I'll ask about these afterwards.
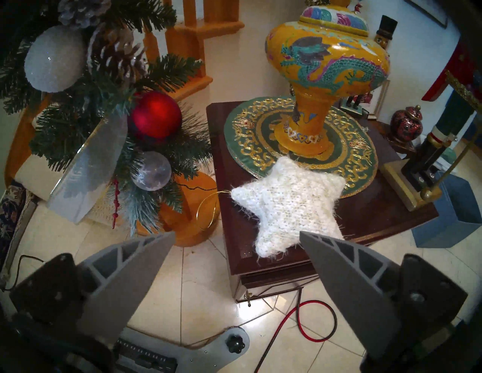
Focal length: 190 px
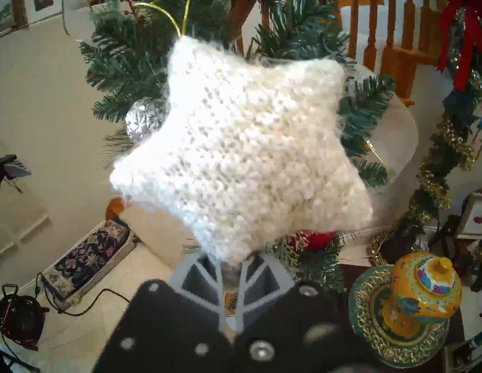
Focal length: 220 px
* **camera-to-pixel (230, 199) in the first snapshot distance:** 8.7 inches
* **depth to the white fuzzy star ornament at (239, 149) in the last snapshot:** 3.1 inches
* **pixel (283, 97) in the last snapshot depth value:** 3.3 inches
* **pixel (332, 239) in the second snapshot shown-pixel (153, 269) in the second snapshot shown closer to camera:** Pixel (332, 239) in the second snapshot shown
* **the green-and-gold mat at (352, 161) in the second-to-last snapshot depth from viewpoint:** 10.5 inches
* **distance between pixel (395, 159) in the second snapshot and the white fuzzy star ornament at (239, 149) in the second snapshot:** 9.2 inches
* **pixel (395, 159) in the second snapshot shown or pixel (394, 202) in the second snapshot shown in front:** Pixel (395, 159) in the second snapshot shown
